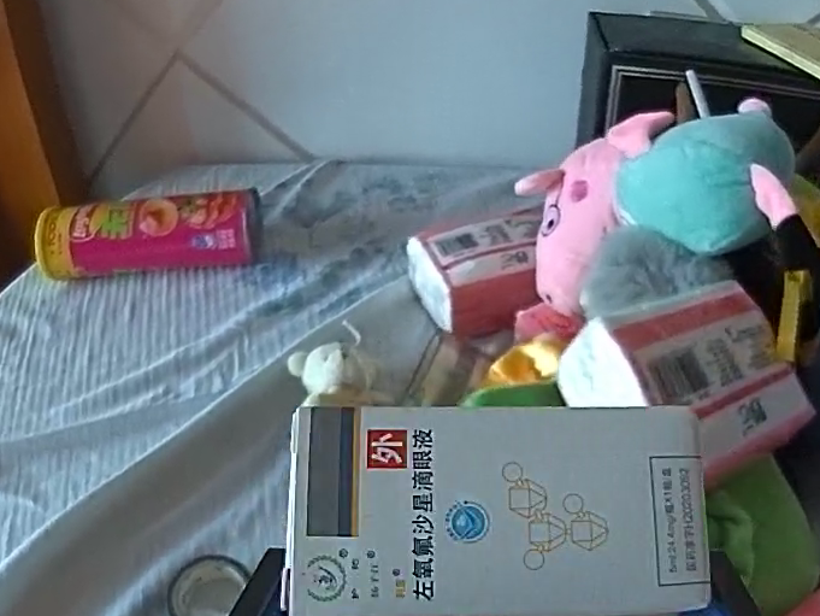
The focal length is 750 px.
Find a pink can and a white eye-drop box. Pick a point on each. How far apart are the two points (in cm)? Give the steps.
Pink can: at (175, 228), depth ≈ 58.8 cm
White eye-drop box: at (423, 511), depth ≈ 10.1 cm
Gap in the image plane ≈ 30.3 cm
Depth gap = 58.8 − 10.1 = 48.7 cm
Distance = √(gap in the image plane² + depth gap²) = √(30.3² + 48.7²) = 57.4 cm
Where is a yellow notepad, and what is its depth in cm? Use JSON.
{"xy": [810, 48], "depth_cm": 56.8}
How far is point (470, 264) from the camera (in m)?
0.552
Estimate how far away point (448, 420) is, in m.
0.106
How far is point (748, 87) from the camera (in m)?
0.566
